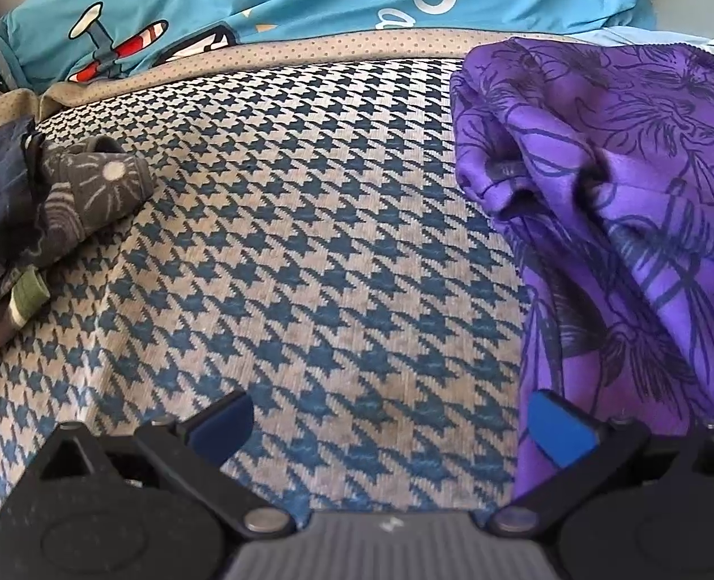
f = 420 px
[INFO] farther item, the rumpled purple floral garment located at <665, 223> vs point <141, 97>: point <141, 97>
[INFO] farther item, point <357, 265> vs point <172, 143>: point <172, 143>
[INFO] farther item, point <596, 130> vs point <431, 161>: point <431, 161>
